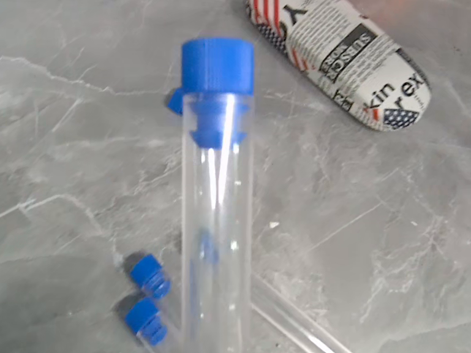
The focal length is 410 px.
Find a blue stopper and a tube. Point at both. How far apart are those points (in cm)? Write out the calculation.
Blue stopper: at (141, 317), depth ≈ 20.8 cm
Tube: at (215, 59), depth ≈ 8.0 cm
Offset in the image plane ≈ 10.1 cm
Depth offset = 20.8 - 8.0 = 12.8 cm
Distance = √(offset in the image plane² + depth offset²) = √(10.1² + 12.8²) = 16.3 cm
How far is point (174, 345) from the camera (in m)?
0.216
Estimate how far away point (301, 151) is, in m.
0.290
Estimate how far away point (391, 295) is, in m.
0.251
